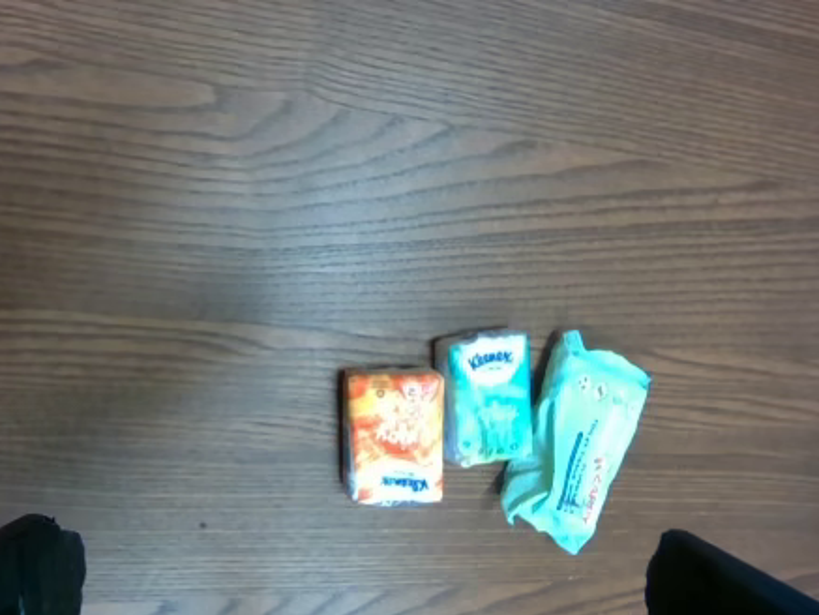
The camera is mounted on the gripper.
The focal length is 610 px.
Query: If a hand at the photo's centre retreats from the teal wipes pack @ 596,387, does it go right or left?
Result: left
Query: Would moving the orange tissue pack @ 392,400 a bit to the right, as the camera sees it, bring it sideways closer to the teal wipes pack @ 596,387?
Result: yes
